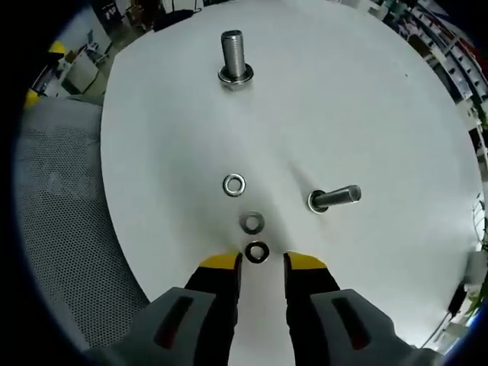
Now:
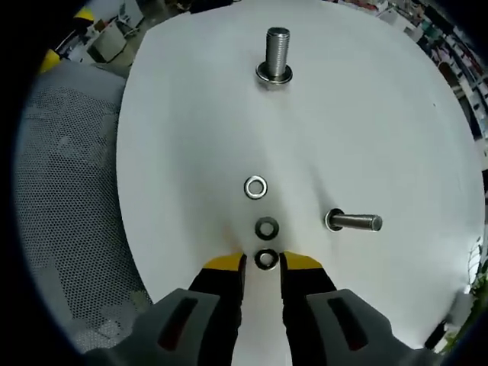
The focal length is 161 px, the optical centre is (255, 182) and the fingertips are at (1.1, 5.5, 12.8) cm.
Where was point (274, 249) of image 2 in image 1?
[263, 241]
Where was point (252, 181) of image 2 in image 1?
[229, 179]
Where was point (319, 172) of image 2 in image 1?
[294, 158]
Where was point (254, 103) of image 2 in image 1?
[221, 105]
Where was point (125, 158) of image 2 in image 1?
[111, 178]
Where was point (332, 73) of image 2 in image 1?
[294, 63]
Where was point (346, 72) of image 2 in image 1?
[309, 60]
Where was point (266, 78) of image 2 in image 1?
[228, 80]
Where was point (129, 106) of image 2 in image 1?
[108, 130]
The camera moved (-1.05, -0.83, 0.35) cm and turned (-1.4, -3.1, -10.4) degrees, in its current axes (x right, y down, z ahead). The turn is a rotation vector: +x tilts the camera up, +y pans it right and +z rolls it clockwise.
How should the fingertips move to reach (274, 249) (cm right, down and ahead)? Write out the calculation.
In image 1: (263, 241)
Lens distortion: small
Without the rotation = (263, 241) rotated by (1.4, 3.1, 10.4) degrees = (261, 238)
Disparity in x = 261 - 274 = -13 px
Pixels from centre = 261 - 255 = 6 px
Depth = (focal length * move right - pixels from centre * move ahead) / disparity = (161 * (-1.05) - 6 * 0.35) / (-13) = (-169.05 - 2.1) / (-13) = -171.15 / (-13) = 13.2 cm
Right of the camera ~ 1.7 cm
Down from the camera ~ 5.8 cm
Offset = (right, down, depth) - fingertips = (1.7, 5.8, 13.2) - (1.1, 5.5, 12.8) = (0.6, 0.3, 0.4) cm
Between the fingers? yes
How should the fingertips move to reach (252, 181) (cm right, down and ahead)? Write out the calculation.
In image 1: (229, 179)
Lens distortion: small
Without the rotation = (229, 179) rotated by (1.4, 3.1, 10.4) degrees = (239, 171)
Disparity in x = 239 - 252 = -13 px
Pixels from centre = 239 - 255 = -16 px
Depth = (focal length * move right - pixels from centre * move ahead) / disparity = (161 * (-1.05) - (-16) * 0.35) / (-13) = (-169.05 - (-5.6)) / (-13) = -163.45 / (-13) = 12.6 cm
Right of the camera = (x - centre x) * depth / focal length = (252 - 255) * 12.6 / 161 = -0.2 cm
Down from the camera = (y - centre y) * depth / focal length = (181 - 182) * 12.6 / 161 = -0.1 cm
Offset = (right, down, depth) - fingertips = (-0.2, -0.1, 12.6) - (1.1, 5.5, 12.8) = (-1.3, -5.6, -0.2) cm
Between the fingers? no
